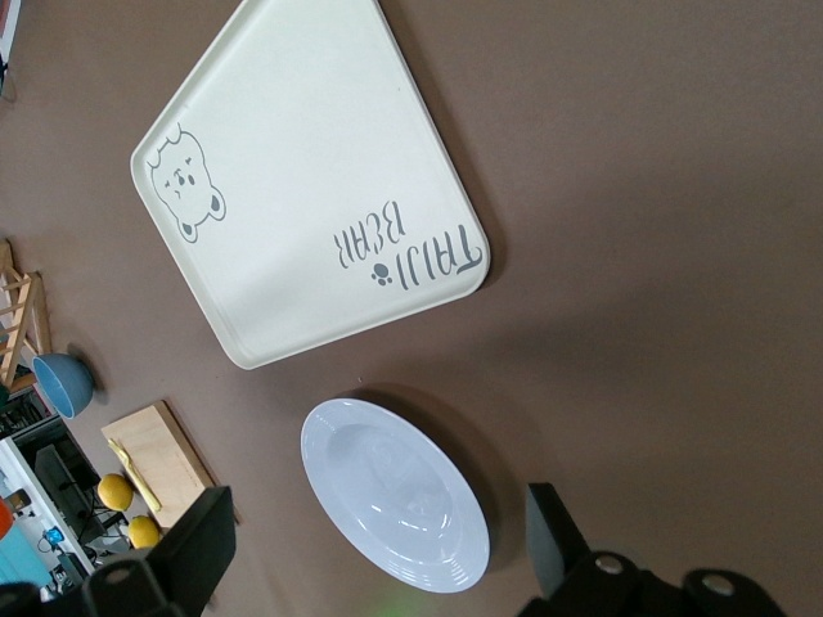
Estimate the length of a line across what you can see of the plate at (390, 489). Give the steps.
Physical size ≈ 21.5 cm
Opposite edges: (311, 412), (478, 579)
Size in pixels = sqrt((478 - 311)^2 + (579 - 412)^2) = 236 px
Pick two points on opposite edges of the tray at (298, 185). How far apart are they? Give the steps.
Physical size ≈ 26.4 cm
Opposite edges: (225, 27), (365, 328)
Size in pixels = sqrt((365 - 225)^2 + (328 - 27)^2) = 332 px
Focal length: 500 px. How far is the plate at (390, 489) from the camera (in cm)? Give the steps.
Distance = focal length * physical size / size in pixels = 500 * 21.5 / 236 = 45.6 cm
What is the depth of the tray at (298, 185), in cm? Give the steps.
Distance = focal length * physical size / size in pixels = 500 * 26.4 / 332 = 39.8 cm
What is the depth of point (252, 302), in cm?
52.4
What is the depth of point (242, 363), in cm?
56.8
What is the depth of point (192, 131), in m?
0.470
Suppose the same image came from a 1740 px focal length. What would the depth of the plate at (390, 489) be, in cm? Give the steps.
Distance = focal length * physical size / size in pixels = 1740 * 21.5 / 236 = 158.5 cm
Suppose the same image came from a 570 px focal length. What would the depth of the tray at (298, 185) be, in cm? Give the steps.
Distance = focal length * physical size / size in pixels = 570 * 26.4 / 332 = 45.3 cm
